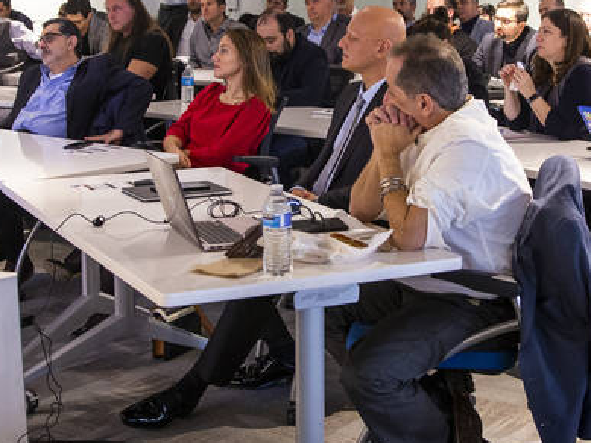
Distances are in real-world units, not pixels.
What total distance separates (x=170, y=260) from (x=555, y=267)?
96 cm

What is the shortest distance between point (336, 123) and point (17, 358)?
5.53ft

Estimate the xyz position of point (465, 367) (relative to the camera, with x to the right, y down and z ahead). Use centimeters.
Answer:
(45, 39, 316)

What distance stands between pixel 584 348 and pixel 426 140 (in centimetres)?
70

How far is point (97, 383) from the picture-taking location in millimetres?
4469

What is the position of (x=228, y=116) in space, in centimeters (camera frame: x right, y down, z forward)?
(-27, -44, 504)

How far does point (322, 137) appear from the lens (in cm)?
583

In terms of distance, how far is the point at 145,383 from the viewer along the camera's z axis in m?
4.47

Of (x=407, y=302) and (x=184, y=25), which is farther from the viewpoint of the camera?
(x=184, y=25)

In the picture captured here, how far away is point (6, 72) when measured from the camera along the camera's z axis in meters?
9.01

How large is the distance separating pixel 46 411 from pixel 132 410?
0.34 meters

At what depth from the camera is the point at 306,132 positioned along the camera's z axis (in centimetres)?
586

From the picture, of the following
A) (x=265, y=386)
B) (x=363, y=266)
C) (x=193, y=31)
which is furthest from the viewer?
(x=193, y=31)

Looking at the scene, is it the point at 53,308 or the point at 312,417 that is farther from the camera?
the point at 53,308

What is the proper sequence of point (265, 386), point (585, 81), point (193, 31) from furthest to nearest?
point (193, 31) > point (585, 81) > point (265, 386)

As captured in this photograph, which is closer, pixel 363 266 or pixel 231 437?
pixel 363 266

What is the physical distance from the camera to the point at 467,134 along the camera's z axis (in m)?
3.09

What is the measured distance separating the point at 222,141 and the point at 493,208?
212 cm

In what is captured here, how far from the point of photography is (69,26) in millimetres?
5845

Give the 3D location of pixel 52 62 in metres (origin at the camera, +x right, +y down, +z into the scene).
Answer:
(-1.14, -0.76, 5.84)

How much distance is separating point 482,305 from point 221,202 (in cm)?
90

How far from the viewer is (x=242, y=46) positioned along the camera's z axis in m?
4.93

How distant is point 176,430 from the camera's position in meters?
3.99
